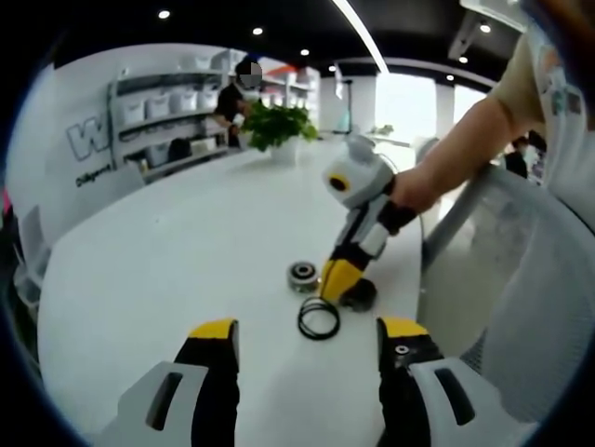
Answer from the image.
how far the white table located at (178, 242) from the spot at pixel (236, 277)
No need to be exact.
18 cm
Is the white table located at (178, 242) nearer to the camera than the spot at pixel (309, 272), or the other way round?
the spot at pixel (309, 272)
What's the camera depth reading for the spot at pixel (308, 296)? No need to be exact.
23 cm
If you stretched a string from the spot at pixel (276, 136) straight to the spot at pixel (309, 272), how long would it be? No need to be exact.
73 cm
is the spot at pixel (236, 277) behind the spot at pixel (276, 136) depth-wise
no
